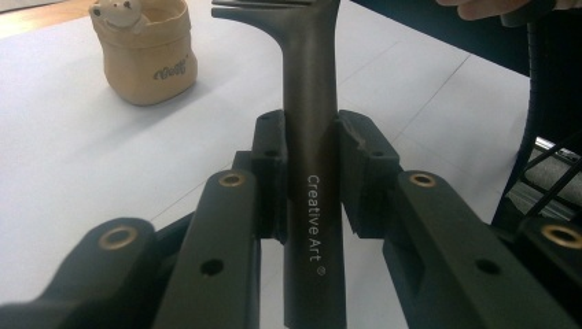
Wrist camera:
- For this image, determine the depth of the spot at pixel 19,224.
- About 201 mm from the camera.
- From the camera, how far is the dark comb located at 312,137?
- The camera is 102 mm from the dark comb located at 312,137.
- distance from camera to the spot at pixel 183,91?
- 301 mm or so.
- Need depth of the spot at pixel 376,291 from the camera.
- Maybe 204 mm.
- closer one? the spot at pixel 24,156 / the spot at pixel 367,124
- Should be the spot at pixel 367,124.
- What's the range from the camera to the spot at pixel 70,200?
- 216 mm or so.
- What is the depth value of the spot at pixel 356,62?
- It's 391 mm away.
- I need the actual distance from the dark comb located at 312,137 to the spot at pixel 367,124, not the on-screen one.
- 20 mm or so.
